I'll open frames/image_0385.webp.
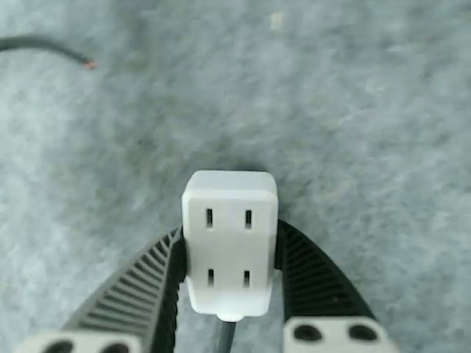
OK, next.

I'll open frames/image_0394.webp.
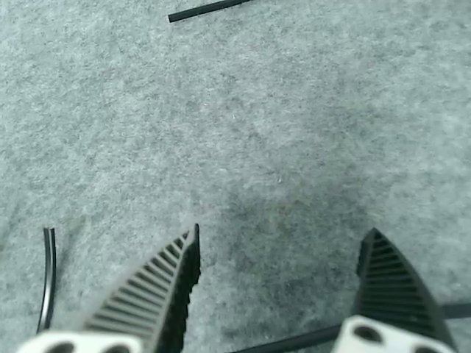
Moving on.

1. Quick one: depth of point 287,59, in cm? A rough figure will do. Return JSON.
{"estimate_cm": 16}
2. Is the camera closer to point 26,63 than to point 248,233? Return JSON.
{"estimate": false}
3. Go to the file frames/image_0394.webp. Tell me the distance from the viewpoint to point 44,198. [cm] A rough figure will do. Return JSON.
{"estimate_cm": 17}
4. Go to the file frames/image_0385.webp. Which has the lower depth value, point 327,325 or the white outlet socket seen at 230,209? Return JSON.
{"estimate": "point 327,325"}
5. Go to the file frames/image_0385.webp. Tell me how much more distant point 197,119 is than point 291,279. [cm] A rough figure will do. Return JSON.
{"estimate_cm": 3}
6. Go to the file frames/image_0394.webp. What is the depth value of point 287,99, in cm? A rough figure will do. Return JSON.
{"estimate_cm": 16}
